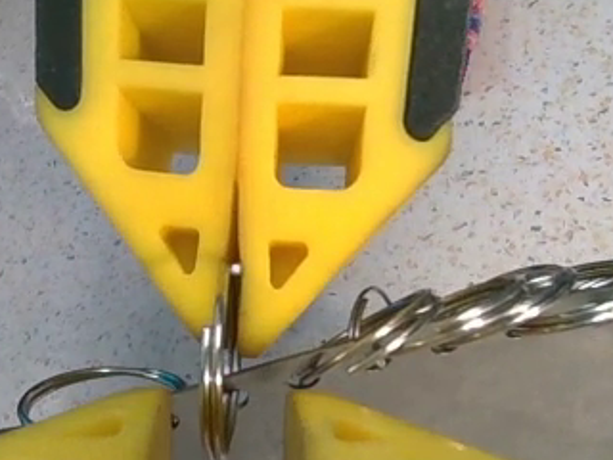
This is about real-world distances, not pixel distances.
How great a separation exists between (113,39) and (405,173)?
0.125 ft

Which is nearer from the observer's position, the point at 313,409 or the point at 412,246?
the point at 313,409

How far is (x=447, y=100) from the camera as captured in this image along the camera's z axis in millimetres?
87

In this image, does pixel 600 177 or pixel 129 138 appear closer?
pixel 129 138

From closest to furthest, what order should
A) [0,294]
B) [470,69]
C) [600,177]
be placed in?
1. [600,177]
2. [470,69]
3. [0,294]

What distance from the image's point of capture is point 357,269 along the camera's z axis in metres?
0.329

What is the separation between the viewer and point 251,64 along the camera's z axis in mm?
85

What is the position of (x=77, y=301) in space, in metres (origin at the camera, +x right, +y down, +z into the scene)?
(-0.121, 0.038, 0.388)

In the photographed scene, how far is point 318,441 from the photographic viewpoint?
0.079m

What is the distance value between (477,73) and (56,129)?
11.85 inches

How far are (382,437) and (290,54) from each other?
0.046m

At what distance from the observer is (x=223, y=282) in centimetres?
9.2

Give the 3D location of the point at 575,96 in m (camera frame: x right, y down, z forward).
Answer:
(0.115, -0.058, 0.331)

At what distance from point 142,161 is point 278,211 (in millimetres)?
20

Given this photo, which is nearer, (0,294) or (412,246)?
(412,246)

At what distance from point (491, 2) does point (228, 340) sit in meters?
0.332

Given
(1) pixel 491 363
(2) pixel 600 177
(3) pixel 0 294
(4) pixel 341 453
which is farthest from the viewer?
(3) pixel 0 294

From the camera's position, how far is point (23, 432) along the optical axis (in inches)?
3.06

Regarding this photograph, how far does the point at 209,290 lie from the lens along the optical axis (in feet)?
0.302

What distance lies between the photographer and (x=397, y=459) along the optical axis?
77 millimetres

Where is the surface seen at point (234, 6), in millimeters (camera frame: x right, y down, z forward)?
(-8, -26, 84)

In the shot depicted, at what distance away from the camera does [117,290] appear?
38.1 cm
